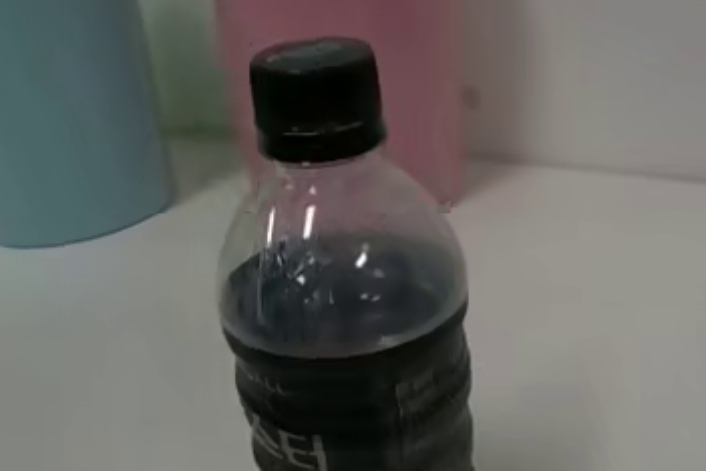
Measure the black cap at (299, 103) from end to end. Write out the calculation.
Physical size ≈ 3.0 cm
Edges: (253, 110), (379, 92)
Size in pixels = √((379 - 253)² + (110 - 92)²) = 127 px
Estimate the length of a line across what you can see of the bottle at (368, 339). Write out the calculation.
Physical size ≈ 6.1 cm
Edges: (231, 346), (462, 335)
Size in pixels = √((462 - 231)² + (346 - 335)²) = 231 px
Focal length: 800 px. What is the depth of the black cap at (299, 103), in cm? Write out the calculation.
Distance from the camera = focal length × physical size / size in pixels = 800 × 3.0 / 127 = 18.9 cm
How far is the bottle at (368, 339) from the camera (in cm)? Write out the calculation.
Distance from the camera = focal length × physical size / size in pixels = 800 × 6.1 / 231 = 21.1 cm
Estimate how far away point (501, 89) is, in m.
0.58
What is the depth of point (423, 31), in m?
0.47
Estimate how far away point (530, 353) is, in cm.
39.4
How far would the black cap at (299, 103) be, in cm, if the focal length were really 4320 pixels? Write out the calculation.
Distance from the camera = focal length × physical size / size in pixels = 4320 × 3.0 / 127 = 102.0 cm
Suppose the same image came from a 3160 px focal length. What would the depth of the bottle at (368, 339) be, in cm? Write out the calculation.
Distance from the camera = focal length × physical size / size in pixels = 3160 × 6.1 / 231 = 83.4 cm
